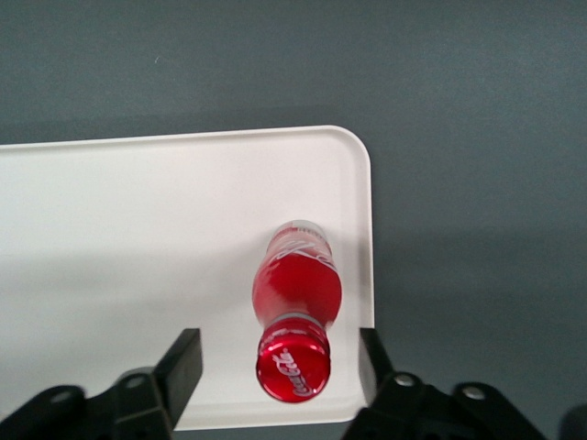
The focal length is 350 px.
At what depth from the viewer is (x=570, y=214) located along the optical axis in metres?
0.313

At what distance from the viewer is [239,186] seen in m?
0.306

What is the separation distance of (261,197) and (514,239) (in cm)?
22.9

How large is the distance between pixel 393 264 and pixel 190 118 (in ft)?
0.718

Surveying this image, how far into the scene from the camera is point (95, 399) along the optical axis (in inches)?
3.84

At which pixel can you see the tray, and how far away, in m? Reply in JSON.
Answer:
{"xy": [138, 237], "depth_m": 0.312}

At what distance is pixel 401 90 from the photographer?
29.7 cm

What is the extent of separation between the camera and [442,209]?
0.312 meters

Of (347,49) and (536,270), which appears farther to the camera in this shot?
(536,270)

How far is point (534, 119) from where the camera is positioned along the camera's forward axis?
0.989 ft

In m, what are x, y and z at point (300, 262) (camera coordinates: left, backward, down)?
(-0.001, -0.194, 0.023)

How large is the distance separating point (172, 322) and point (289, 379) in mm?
214

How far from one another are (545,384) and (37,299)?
19.00 inches

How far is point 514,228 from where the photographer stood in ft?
1.031

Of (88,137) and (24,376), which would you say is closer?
(88,137)

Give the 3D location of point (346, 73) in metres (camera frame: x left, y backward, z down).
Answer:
(-0.041, -0.295, -0.123)

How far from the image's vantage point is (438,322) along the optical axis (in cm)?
32.6

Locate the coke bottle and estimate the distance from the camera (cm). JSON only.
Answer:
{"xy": [295, 297], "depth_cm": 17.0}
